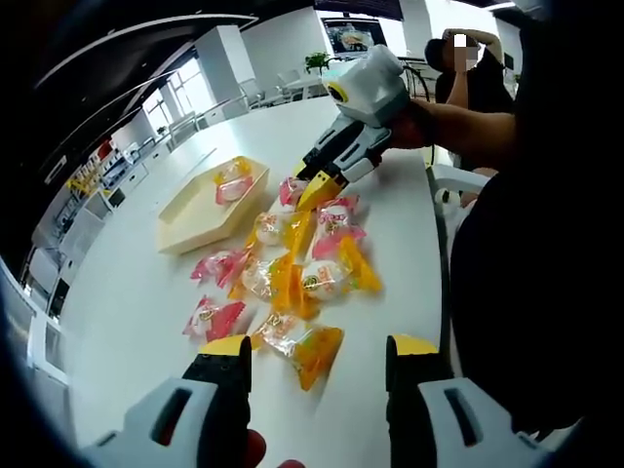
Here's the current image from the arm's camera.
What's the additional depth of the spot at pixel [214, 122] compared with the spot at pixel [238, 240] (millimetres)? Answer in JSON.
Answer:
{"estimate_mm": 2080}
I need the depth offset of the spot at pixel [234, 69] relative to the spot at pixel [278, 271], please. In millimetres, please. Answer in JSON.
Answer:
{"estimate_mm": 2421}
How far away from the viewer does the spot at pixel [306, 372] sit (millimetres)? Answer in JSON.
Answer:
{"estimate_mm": 109}
